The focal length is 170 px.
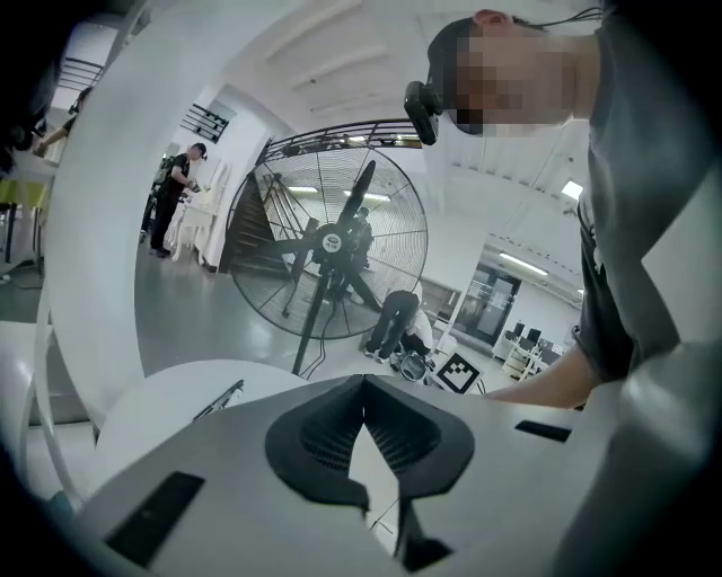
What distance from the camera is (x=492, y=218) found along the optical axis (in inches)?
96.96

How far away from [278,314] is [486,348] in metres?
4.321

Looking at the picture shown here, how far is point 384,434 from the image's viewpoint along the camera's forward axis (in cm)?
7.9

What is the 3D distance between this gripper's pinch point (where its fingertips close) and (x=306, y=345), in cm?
71.9

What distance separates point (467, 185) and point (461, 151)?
575mm

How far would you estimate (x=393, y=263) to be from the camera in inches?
26.28

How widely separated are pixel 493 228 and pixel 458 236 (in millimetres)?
799

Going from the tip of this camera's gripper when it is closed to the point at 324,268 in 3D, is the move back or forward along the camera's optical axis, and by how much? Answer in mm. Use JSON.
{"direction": "forward", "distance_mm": 518}

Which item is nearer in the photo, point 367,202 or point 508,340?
point 367,202

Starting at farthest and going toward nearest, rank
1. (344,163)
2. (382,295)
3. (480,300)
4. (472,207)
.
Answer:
(480,300), (472,207), (382,295), (344,163)

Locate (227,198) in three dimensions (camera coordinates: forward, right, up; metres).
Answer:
(1.720, -1.731, 1.177)

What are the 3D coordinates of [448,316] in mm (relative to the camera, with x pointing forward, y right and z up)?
(2895, 1621, -502)

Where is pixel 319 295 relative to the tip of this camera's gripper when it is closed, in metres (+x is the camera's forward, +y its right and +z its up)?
(0.562, -0.171, 0.025)

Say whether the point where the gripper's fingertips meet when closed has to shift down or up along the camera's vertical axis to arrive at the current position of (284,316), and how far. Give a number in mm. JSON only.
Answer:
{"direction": "down", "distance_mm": 60}

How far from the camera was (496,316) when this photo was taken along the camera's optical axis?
317.4 cm

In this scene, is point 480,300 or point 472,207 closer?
point 472,207

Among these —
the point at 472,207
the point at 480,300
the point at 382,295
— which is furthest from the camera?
the point at 480,300

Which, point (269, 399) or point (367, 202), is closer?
point (269, 399)

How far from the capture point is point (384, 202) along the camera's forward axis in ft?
1.944

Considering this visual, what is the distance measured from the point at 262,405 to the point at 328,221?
593 millimetres

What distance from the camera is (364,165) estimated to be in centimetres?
53.6

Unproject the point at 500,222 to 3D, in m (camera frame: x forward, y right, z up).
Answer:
(2.454, 2.547, 1.212)

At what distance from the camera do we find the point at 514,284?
10.043 ft

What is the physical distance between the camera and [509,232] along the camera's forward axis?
255.9cm

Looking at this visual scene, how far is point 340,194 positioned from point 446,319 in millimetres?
3015

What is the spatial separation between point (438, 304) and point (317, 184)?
117.23 inches

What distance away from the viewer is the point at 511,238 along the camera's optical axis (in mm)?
2682
